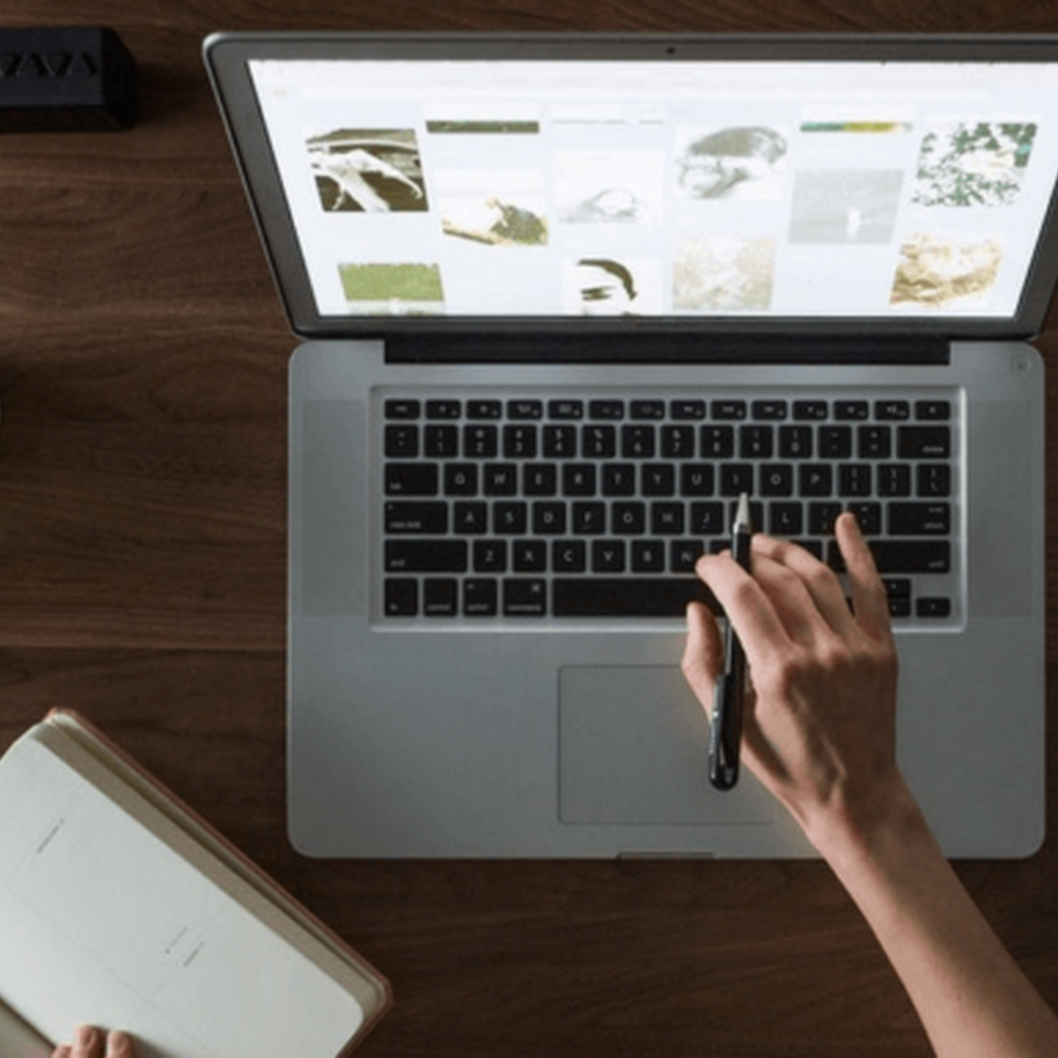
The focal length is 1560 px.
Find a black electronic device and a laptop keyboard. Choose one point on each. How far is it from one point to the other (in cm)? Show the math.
Black electronic device: at (12, 81), depth ≈ 74.4 cm
Laptop keyboard: at (655, 496), depth ≈ 74.4 cm
Gap across the image ≈ 36.5 cm
Depth gap = 74.4 - 74.4 = 0.0 cm
Distance = √(gap across the image² + depth gap²) = √(36.5² + 0.0²) = 36.5 cm
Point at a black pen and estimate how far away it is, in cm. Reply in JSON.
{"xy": [732, 674], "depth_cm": 67.8}
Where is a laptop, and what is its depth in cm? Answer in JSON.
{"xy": [649, 397], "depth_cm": 74.4}
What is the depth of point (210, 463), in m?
0.77
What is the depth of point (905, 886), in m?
0.67
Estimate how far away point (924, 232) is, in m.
0.68
